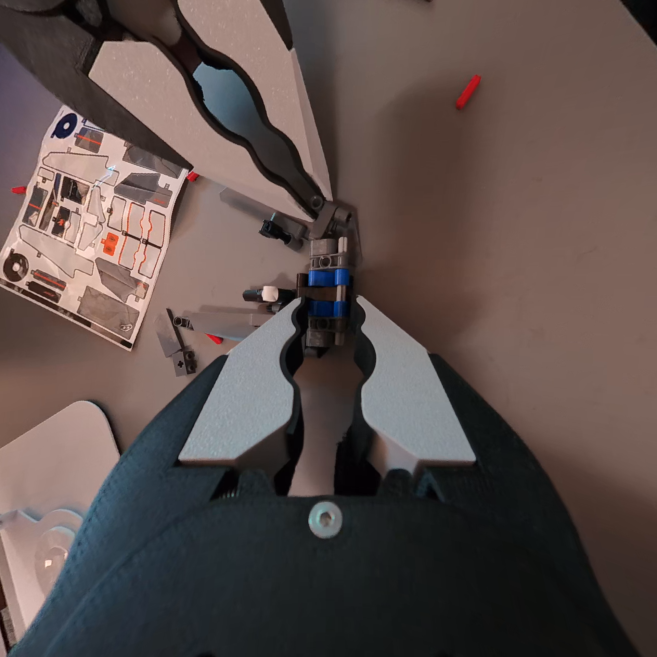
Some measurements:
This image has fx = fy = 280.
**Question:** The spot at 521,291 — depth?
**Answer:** The depth is 13.7 centimeters.

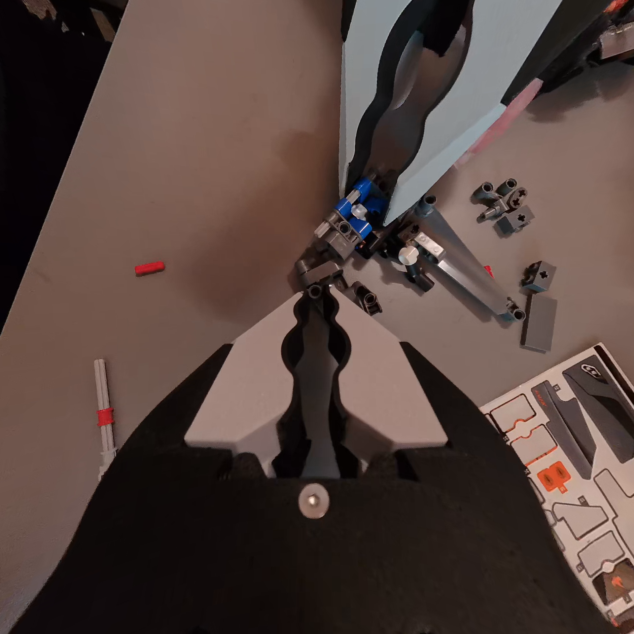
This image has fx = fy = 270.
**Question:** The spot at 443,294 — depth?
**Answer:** The depth is 16.2 centimeters.

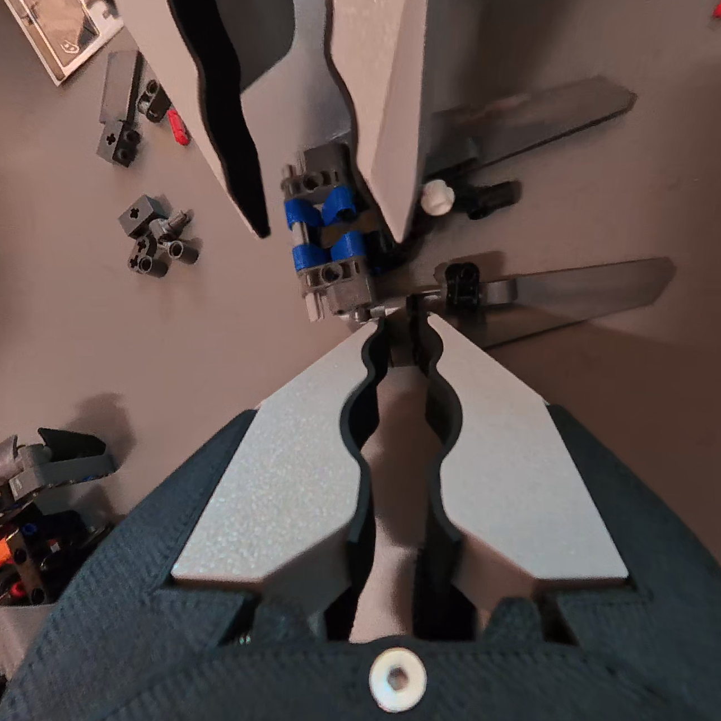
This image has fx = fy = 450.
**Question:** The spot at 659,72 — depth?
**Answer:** The depth is 13.4 centimeters.

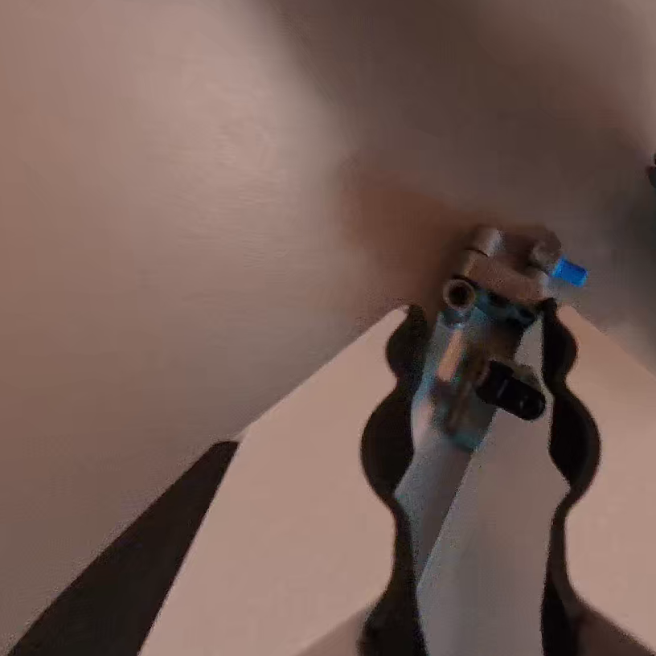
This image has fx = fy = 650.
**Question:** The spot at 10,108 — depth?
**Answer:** The depth is 15.7 centimeters.

